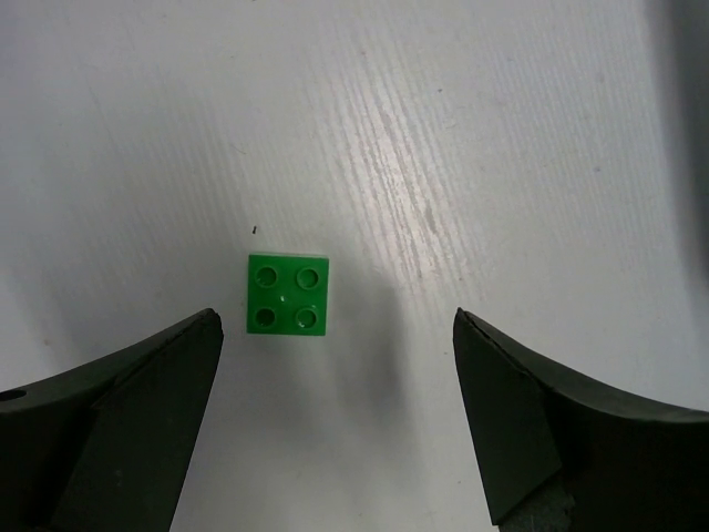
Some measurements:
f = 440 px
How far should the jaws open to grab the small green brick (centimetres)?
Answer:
3.2
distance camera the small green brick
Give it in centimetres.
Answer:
17.9
